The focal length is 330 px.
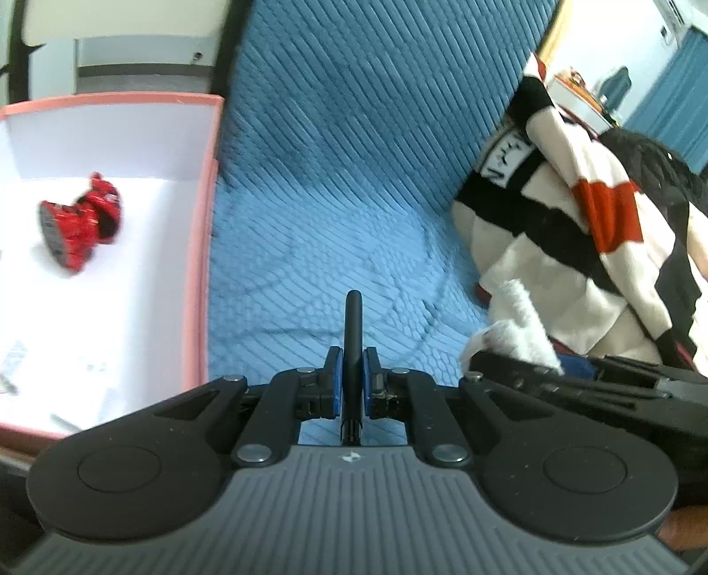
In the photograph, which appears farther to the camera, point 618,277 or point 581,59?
point 581,59

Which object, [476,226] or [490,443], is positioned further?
[476,226]

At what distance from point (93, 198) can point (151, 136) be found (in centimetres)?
11.0

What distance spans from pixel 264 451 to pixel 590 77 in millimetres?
2834

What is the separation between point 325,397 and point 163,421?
0.158 ft

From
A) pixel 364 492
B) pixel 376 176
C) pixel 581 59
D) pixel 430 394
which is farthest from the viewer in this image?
pixel 581 59

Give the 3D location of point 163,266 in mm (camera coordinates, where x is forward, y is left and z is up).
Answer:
(285, 185, 11)

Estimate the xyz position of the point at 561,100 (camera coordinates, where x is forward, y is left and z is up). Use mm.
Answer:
(1687, -1408, 1213)

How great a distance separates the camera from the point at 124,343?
0.739 feet

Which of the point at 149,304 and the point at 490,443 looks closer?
the point at 490,443

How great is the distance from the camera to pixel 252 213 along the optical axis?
14.68 inches

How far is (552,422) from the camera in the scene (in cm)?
6.4

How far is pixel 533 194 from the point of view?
384 mm

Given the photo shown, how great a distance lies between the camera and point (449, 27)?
30.1cm

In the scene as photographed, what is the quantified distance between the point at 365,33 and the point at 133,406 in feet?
1.39

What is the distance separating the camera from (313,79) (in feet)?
1.07

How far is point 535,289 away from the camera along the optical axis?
0.36m

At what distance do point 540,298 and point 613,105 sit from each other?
2.54m

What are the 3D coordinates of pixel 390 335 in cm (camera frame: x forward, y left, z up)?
(33.0, -3.7, -5.7)

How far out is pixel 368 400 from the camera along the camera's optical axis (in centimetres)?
9.9

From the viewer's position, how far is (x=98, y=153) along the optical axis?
0.952ft

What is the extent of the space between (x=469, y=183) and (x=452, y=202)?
4.1cm

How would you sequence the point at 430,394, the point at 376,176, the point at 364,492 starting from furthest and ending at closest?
1. the point at 376,176
2. the point at 430,394
3. the point at 364,492
